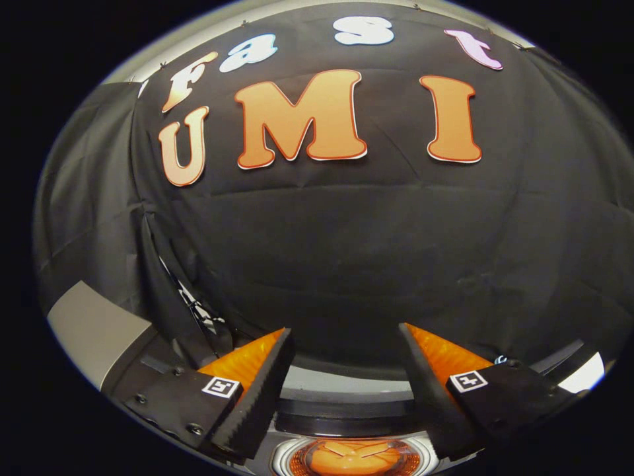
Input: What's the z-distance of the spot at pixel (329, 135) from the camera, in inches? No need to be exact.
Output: 20 inches
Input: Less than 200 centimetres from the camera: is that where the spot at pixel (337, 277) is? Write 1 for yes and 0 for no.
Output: 1
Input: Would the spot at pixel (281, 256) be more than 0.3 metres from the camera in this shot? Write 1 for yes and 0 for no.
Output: 1
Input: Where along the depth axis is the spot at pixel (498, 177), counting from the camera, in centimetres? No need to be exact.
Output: 42 centimetres
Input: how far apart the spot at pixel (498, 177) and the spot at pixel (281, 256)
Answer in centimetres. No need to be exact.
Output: 73 centimetres
